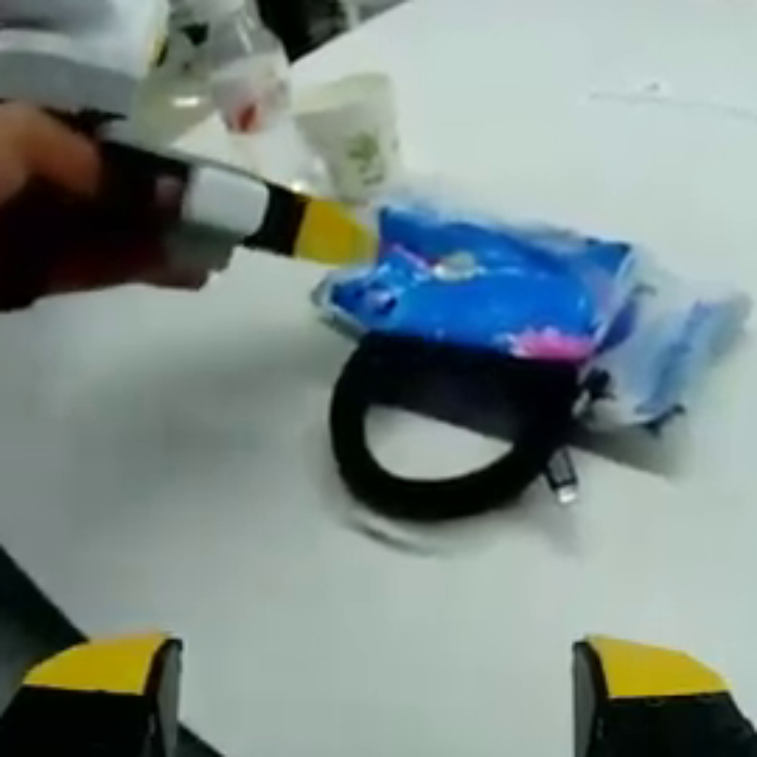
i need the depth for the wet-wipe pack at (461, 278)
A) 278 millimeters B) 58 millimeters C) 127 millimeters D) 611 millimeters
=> A)
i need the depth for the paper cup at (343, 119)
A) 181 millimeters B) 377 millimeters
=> B)
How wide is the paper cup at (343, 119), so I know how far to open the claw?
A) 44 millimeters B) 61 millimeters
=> B)
